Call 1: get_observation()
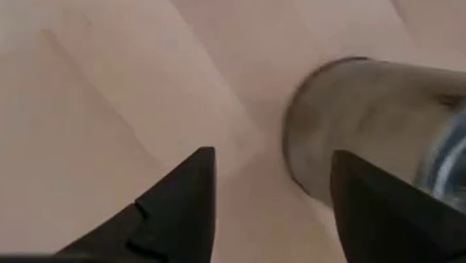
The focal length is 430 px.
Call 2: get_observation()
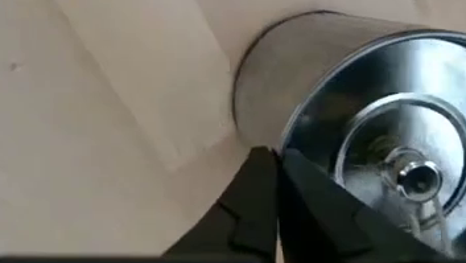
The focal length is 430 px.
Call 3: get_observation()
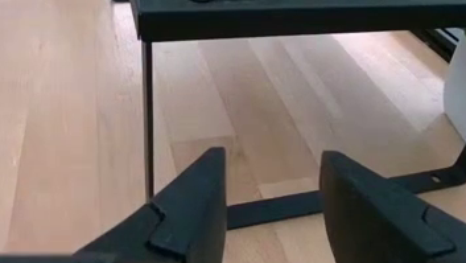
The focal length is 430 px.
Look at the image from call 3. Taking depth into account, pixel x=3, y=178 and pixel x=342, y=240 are 22.8 centimeters apart.
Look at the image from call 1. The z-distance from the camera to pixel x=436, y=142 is 13.0 centimeters.
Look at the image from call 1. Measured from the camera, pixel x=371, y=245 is 8.3 centimeters away.
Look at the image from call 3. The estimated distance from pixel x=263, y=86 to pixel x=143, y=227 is 29.4 centimeters.
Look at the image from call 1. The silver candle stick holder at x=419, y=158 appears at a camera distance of 13.2 centimeters.
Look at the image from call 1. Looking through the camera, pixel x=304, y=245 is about 22.5 centimeters away.
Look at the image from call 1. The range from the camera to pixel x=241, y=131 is 20.1 centimeters.
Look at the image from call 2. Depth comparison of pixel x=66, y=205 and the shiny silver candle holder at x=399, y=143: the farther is pixel x=66, y=205.
